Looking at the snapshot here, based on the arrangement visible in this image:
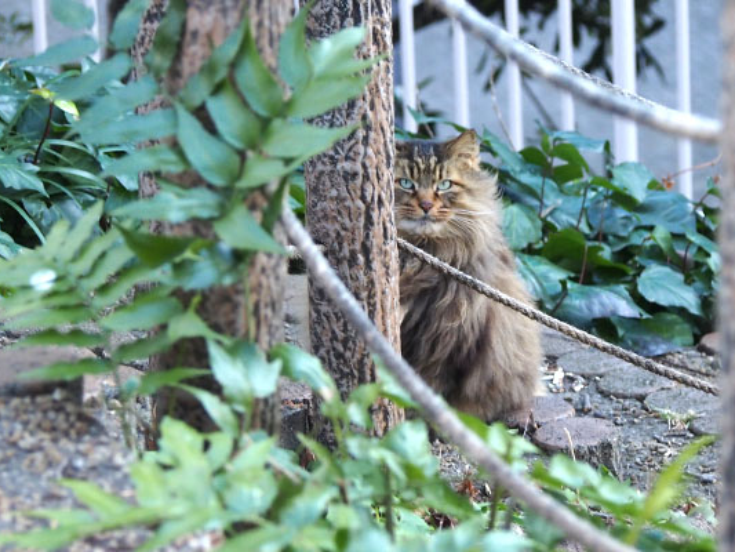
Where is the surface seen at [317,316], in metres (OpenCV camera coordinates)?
(-0.11, 0.09, 4.49)

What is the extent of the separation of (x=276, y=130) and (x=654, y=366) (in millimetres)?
2399

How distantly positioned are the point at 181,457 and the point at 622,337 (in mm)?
5652

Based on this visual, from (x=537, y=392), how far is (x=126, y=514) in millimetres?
4373

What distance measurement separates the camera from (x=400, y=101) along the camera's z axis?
993cm

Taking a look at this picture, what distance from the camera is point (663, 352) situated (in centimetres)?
762

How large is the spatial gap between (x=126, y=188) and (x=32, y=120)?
2.29ft

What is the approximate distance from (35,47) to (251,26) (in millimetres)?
6293

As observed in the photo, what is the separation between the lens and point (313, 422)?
15.8 feet

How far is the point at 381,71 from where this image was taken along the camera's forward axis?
4.29 metres

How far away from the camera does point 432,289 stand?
19.5ft

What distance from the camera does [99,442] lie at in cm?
274

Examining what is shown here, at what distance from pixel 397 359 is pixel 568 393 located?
4.30 metres

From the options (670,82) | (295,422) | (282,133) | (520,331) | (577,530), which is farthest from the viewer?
(670,82)

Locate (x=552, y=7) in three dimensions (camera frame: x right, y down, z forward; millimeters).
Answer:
(1084, -1574, 11973)

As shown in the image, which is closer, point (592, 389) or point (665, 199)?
point (592, 389)

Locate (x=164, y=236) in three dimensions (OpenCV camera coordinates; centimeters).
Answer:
(-25, -5, 253)

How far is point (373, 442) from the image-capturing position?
2.66 m

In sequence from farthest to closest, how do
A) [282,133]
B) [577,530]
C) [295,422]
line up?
[295,422]
[282,133]
[577,530]

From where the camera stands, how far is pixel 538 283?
773 cm

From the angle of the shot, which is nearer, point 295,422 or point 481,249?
point 295,422

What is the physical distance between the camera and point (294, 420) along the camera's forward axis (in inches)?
192
